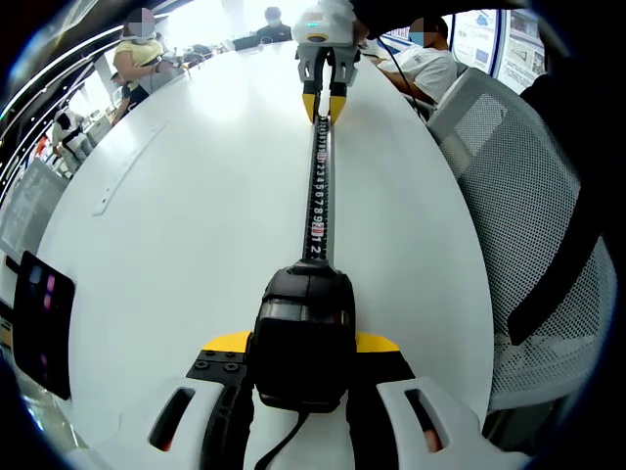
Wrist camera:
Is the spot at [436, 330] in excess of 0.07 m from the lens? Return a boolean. true
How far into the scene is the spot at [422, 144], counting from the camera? 0.268 m, roughly.
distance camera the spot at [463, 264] Approximately 0.176 m.
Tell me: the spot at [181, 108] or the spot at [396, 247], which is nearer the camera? The spot at [396, 247].
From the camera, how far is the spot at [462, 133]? About 0.236 m from the camera.
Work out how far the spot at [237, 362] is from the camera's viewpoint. Its depth is about 0.075 m.
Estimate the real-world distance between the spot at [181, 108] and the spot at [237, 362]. I get 0.656 m.
